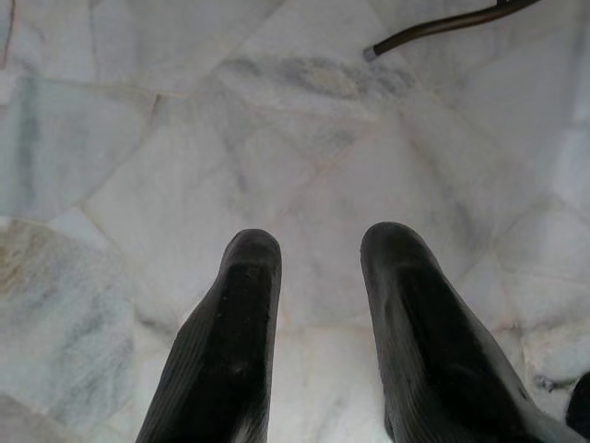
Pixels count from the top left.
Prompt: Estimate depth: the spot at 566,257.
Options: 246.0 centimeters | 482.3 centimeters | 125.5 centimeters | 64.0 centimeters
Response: 64.0 centimeters

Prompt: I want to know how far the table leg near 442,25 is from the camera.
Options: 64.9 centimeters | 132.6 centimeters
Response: 64.9 centimeters

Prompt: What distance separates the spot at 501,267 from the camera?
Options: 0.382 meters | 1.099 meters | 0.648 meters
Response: 0.648 meters

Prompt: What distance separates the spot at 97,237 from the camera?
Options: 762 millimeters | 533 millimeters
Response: 762 millimeters

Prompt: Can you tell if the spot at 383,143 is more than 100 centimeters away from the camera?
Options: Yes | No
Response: No

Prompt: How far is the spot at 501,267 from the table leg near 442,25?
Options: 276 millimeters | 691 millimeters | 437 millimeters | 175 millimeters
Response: 437 millimeters

